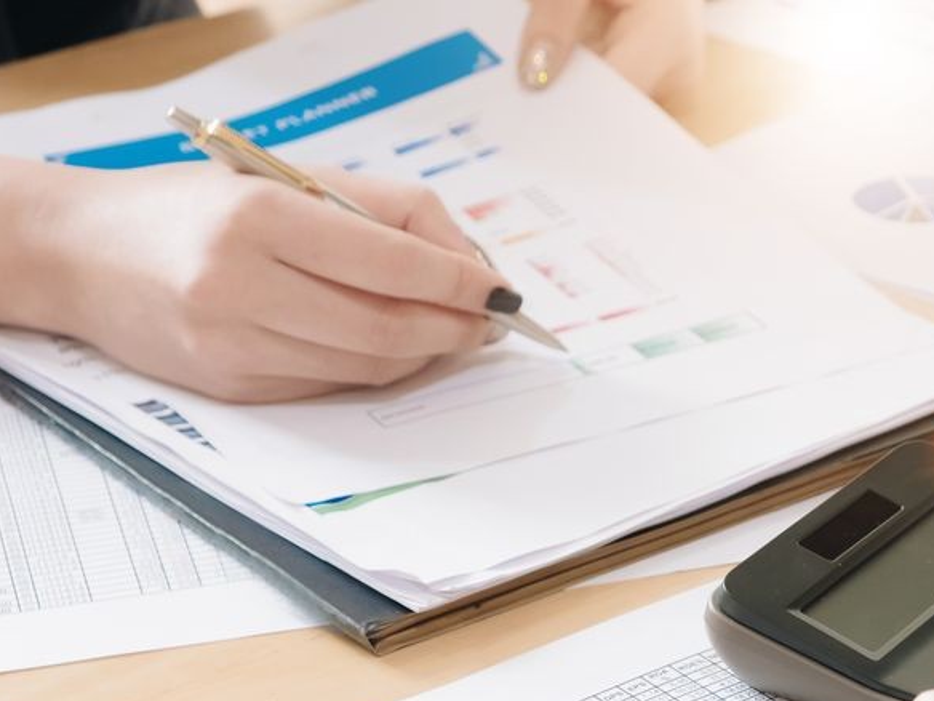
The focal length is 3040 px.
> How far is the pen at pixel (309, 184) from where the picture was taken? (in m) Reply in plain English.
The z-distance from the camera to the pen at pixel (309, 184) is 0.765 metres.
